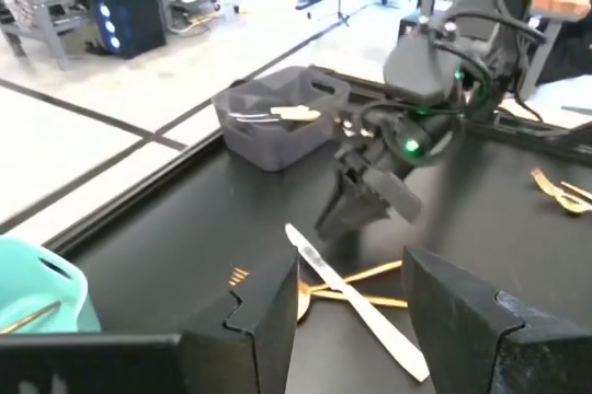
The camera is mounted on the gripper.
How wide is the grey bin, so I know how far to open the claw in meters? Roughly is fine.
0.21
How far does the camera sit from the grey bin in meters? Roughly is fine.
0.50
For this image, determine the depth of the knife. (in meters) Roughly is fine.
0.33
